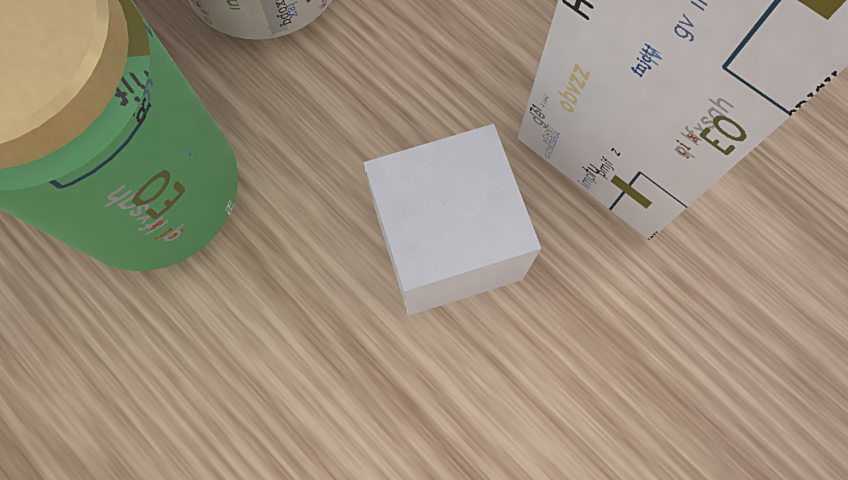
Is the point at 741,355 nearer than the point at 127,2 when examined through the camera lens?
No

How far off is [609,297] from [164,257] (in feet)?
0.536

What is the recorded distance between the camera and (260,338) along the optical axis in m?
0.253

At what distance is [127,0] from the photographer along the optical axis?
0.184 metres

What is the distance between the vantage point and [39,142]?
160mm

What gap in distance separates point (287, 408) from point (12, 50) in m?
0.144

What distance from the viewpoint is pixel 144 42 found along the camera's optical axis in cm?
18.1

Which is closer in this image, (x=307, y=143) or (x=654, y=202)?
(x=654, y=202)

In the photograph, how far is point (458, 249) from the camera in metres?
0.215

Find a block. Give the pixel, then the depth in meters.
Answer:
(452, 218), 0.217 meters

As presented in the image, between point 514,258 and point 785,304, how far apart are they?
0.114m

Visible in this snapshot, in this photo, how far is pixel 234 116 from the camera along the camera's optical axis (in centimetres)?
27.7

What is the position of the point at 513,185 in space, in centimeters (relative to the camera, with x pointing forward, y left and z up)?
(22.0, -2.9, 1.8)

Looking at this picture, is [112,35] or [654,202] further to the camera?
[654,202]

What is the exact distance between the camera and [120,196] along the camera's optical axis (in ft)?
0.636

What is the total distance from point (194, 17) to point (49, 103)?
15.0cm

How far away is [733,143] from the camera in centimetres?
18.1

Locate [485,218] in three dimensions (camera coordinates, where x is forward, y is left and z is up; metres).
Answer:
(0.217, -0.020, 0.007)
